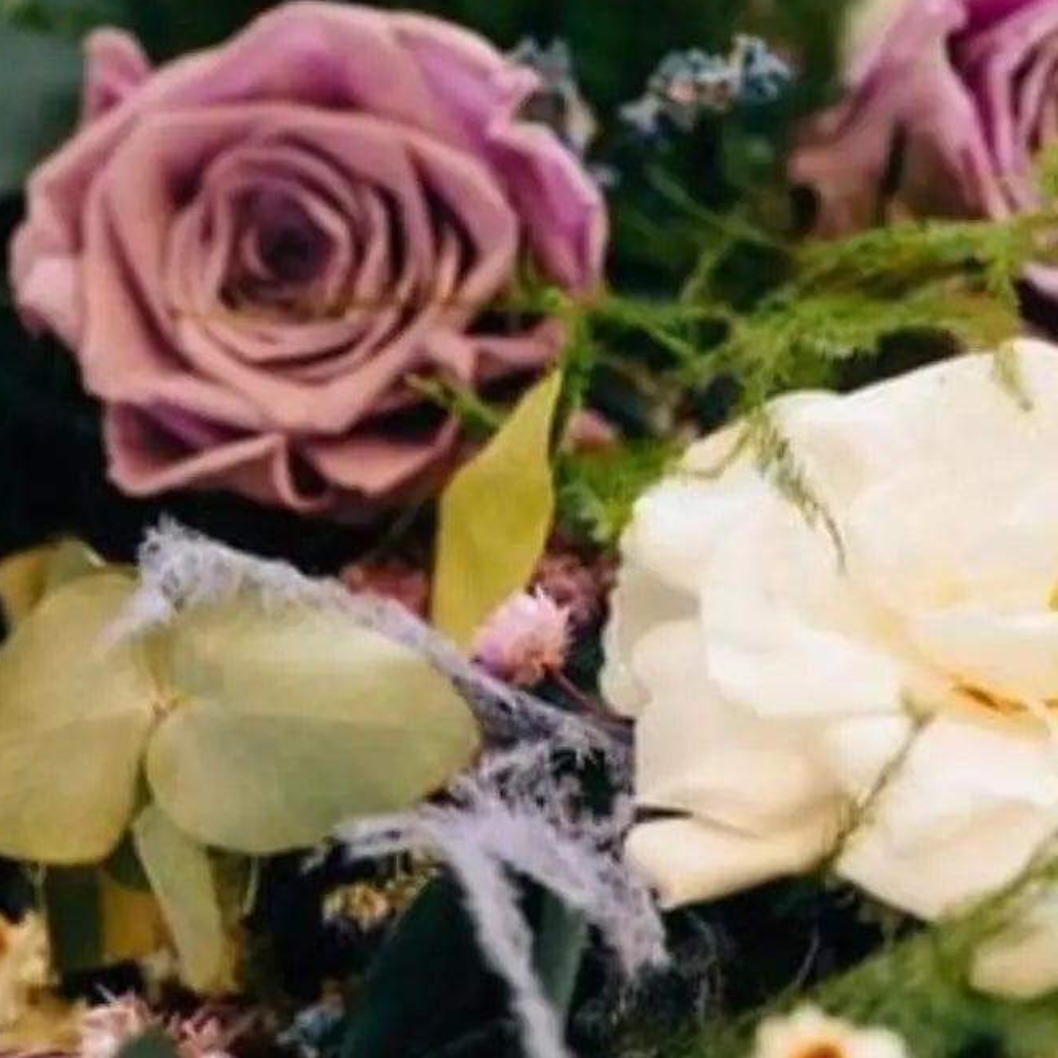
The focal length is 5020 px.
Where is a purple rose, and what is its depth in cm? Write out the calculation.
Position in the image: (302, 252)
Opposite edges: (31, 321), (580, 172)
Span in pixels = √((580 - 31)² + (321 - 172)²) = 569 px
True span ≈ 5.2 cm
Distance = focal length · true span / span in pixels = 5020 · 5.2 / 569 = 45.9 cm
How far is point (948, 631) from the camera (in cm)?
39.6
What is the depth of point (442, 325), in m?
0.455
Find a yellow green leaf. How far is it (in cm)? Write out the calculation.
Position in the image: (296, 726)
Opposite edges: (158, 729), (472, 723)
Span in pixels = √((472 - 158)² + (729 - 723)²) = 314 px
True span ≈ 2.6 cm
Distance = focal length · true span / span in pixels = 5020 · 2.6 / 314 = 41.6 cm
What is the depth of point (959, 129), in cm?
45.8
